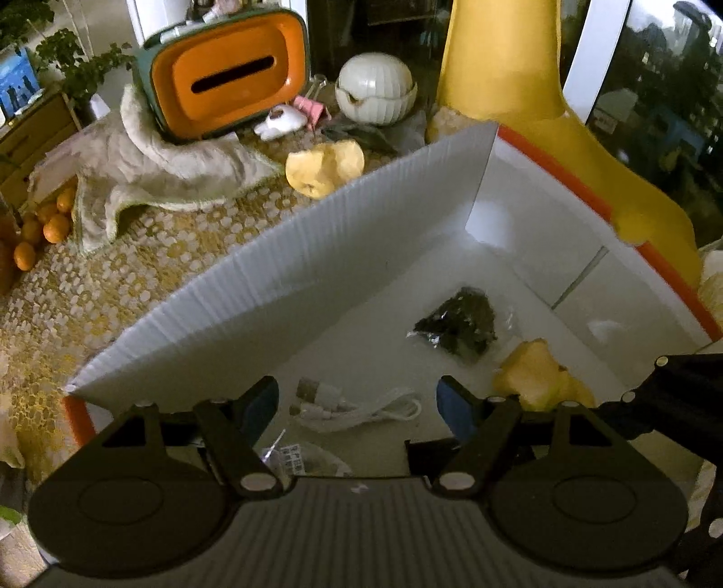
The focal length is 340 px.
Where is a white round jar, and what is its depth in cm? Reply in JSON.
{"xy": [375, 88], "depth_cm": 30.0}
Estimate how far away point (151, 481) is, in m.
0.053
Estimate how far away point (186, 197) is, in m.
0.279
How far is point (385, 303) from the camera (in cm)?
23.8
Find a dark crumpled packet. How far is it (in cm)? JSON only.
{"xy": [461, 324], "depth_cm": 20.2}
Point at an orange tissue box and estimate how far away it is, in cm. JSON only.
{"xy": [226, 73], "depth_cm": 28.8}
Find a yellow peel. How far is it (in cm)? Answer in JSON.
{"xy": [323, 168], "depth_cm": 25.8}
